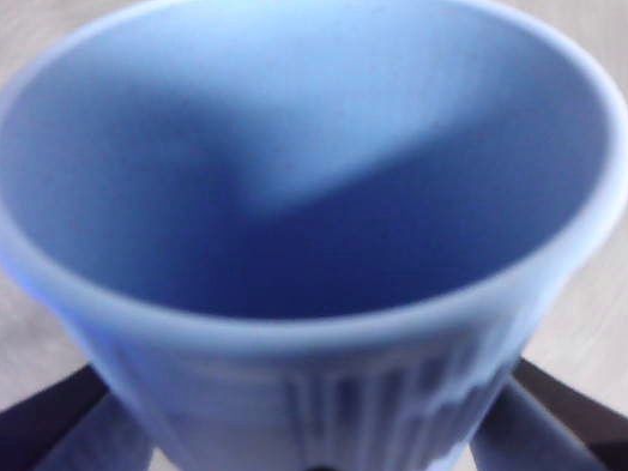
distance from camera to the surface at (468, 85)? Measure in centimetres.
around 9.9 cm
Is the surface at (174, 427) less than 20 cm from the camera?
yes
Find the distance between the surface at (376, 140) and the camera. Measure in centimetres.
around 11.6 cm
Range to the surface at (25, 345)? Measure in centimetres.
around 19.2 cm
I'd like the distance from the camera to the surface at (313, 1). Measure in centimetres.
around 10.2 cm
